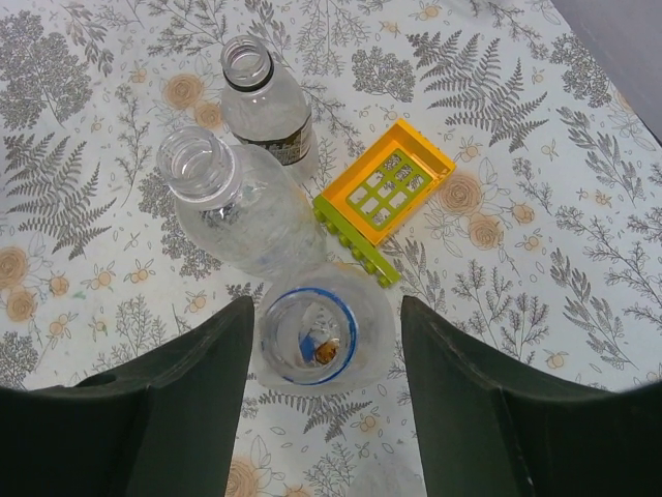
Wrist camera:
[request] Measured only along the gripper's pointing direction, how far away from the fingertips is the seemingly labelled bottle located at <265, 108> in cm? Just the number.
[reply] 15.3
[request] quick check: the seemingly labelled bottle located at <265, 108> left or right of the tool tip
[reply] left
